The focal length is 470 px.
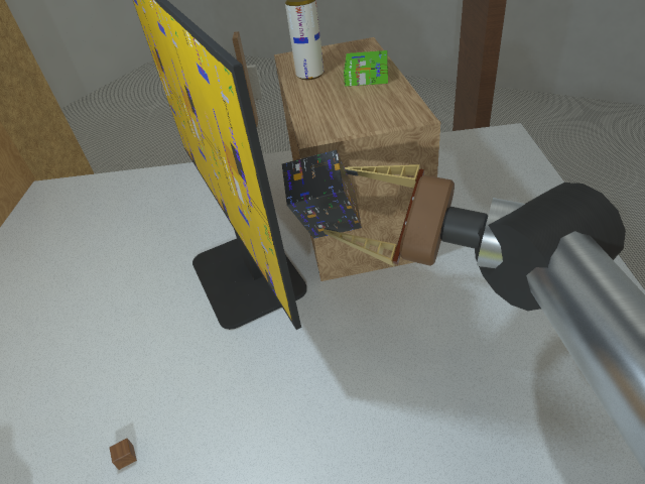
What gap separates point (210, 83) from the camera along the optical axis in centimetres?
49.4

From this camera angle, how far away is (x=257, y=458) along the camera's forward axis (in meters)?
0.65

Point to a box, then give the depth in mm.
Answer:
(320, 194), 575 mm

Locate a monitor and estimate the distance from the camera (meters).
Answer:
[226, 167], 0.613 meters

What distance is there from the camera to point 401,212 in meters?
0.81

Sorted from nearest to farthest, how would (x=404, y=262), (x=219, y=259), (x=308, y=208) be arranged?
(x=308, y=208) → (x=404, y=262) → (x=219, y=259)

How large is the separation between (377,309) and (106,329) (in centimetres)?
48.9

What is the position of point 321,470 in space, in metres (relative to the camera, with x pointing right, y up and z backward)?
(-0.001, -0.303, -0.627)

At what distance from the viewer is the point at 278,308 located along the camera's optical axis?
0.84 metres

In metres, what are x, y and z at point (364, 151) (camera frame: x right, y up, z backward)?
(0.063, 0.137, -0.716)

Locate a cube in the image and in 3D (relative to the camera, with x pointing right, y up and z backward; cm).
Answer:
(122, 454), at (-27.4, -29.1, -64.8)

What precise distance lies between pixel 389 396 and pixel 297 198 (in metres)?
0.33

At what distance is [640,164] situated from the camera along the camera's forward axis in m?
2.37

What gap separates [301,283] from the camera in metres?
0.87

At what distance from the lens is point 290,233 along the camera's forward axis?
1.00 meters

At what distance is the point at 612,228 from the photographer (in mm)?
516

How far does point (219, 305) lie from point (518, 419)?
51.6 centimetres

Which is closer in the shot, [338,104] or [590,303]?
[590,303]

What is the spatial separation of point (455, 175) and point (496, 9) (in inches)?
38.44

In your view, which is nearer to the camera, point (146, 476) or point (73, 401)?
point (146, 476)
